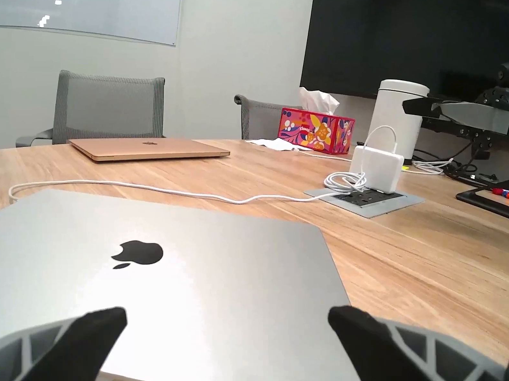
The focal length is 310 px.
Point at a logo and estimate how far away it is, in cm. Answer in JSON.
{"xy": [139, 253], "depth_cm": 23.9}
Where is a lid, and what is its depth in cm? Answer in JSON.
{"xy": [387, 85], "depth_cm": 98.3}
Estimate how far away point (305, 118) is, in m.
1.02
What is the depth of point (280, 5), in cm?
156.7
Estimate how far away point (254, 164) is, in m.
0.68
